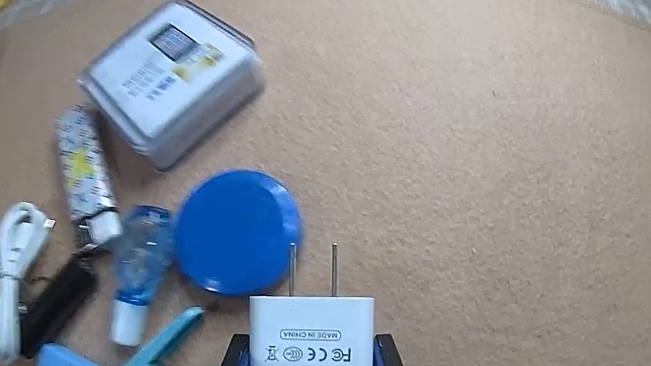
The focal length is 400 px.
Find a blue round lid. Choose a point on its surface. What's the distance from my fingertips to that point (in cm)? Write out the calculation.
Where the fingertips would meet: pixel (313, 354), depth ≈ 12.9 cm
Blue round lid: pixel (238, 231), depth ≈ 14.8 cm
Forward = object depth - fingertip depth = 14.8 - 12.9 = 1.9 cm
Right of the fingertips ≈ -2.8 cm
Down from the fingertips ≈ -4.1 cm
Total distance = √(forward² + right² + down²) = √(1.9² + (-2.8)² + (-4.1)²) = 5.3 cm
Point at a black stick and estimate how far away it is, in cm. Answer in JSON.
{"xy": [56, 305], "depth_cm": 14.5}
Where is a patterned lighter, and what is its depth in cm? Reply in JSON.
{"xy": [85, 173], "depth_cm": 16.5}
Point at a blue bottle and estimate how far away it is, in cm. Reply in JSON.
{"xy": [136, 273], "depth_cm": 14.7}
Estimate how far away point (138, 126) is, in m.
0.153
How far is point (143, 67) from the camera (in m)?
0.162
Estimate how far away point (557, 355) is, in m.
0.140
